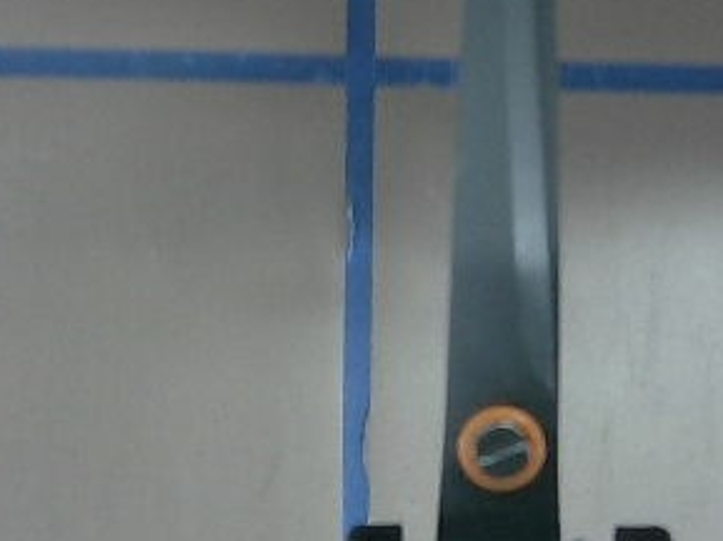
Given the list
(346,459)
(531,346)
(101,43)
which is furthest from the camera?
(346,459)

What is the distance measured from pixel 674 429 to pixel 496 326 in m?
0.291

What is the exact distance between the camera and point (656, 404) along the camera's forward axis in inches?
16.16

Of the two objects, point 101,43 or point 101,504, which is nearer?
point 101,43

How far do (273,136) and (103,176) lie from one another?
0.059 meters

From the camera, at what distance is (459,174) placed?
0.146 meters

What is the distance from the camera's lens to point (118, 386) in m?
0.410

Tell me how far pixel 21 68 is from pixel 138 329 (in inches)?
3.77

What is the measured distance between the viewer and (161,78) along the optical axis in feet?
1.284

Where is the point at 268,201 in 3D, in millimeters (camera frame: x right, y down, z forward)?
(-32, -24, 398)

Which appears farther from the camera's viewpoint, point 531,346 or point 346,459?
point 346,459

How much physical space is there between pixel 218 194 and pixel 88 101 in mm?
53

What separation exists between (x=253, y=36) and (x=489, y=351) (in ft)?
0.872

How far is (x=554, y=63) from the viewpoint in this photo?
14.3 centimetres

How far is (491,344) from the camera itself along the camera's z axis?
0.468 feet

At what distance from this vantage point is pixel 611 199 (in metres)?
0.397

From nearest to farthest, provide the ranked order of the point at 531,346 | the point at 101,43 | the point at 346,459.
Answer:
the point at 531,346
the point at 101,43
the point at 346,459

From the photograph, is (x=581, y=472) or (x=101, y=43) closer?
(x=101, y=43)

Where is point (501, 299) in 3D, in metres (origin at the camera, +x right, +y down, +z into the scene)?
(0.017, 0.004, 0.142)

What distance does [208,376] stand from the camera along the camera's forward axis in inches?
16.12

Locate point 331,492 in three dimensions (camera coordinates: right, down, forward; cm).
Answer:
(-1.1, 7.9, 41.7)

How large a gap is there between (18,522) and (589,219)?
0.750ft

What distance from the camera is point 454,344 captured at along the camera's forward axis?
14.6 cm
